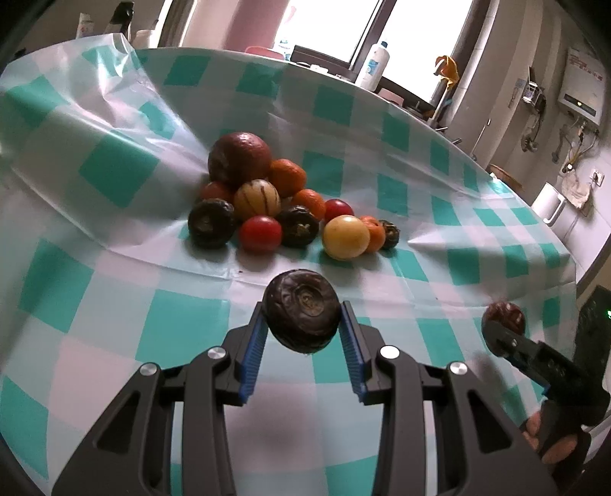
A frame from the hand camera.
the white lotion-type bottle @ (374, 64) distance to camera (centimetres) ... 69.7
depth of the table @ (114, 305) (centimetres) ... 11.7
the spot at pixel (420, 80) camera depth (centimetres) ... 83.3
the spot at pixel (456, 300) depth (from camera) (centimetres) ... 25.4
